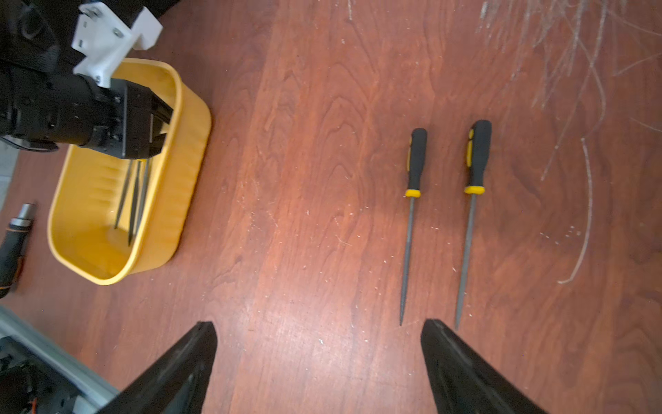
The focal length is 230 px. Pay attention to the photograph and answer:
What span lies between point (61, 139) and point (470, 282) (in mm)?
374

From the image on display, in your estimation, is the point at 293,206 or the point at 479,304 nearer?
the point at 479,304

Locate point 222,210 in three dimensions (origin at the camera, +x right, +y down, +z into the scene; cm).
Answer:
(-12.3, 0.7, 29.3)

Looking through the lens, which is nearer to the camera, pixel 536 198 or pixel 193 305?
pixel 536 198

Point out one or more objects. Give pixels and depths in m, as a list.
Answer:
- bare wooden table (304,178): 0.265 m

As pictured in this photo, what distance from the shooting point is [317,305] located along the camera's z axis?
24.5 centimetres

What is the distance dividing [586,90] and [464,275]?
18.3 centimetres

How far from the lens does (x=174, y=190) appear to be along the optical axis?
0.276m

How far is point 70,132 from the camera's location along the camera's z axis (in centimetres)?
19.7

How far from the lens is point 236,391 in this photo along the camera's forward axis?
0.262 meters

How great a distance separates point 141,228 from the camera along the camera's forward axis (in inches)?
9.66

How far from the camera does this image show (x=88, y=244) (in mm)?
318

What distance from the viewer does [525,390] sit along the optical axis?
190mm

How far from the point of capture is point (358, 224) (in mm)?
242

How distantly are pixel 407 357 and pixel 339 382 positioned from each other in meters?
0.072

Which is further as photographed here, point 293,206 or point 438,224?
point 293,206

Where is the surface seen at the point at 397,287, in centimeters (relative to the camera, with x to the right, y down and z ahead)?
(7.4, 7.6, 22.5)

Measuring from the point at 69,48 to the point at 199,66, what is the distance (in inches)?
5.52
